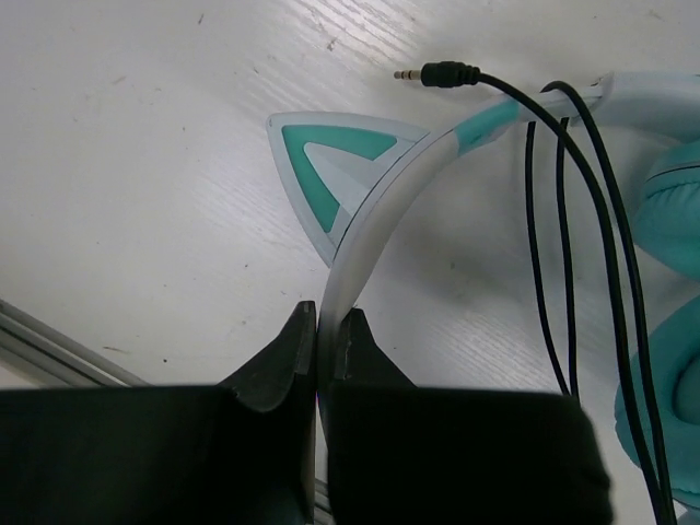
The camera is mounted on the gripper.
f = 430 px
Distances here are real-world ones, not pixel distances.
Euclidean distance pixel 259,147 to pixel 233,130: 14 mm
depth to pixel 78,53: 193 mm
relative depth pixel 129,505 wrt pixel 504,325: -187 mm
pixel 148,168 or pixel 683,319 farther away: pixel 148,168
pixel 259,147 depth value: 198 mm
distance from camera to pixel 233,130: 197 mm
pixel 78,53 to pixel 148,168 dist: 57 mm
